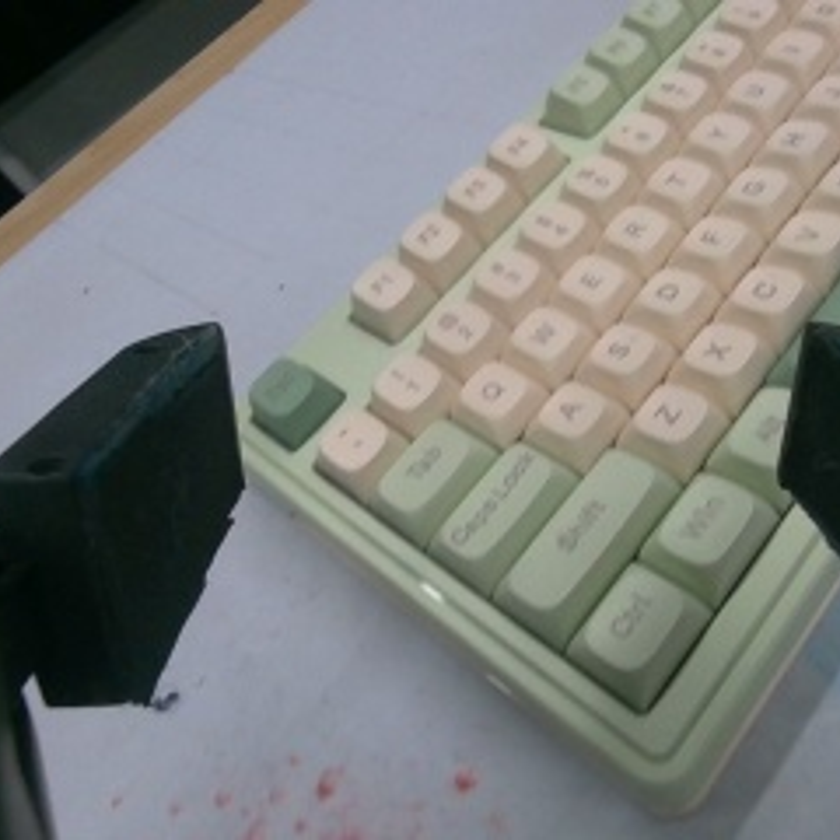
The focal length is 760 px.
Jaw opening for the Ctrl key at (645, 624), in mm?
16 mm.
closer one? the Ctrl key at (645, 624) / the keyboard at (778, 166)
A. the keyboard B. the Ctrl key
B
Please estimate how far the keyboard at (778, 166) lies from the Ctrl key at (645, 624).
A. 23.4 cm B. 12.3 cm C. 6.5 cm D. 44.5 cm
B
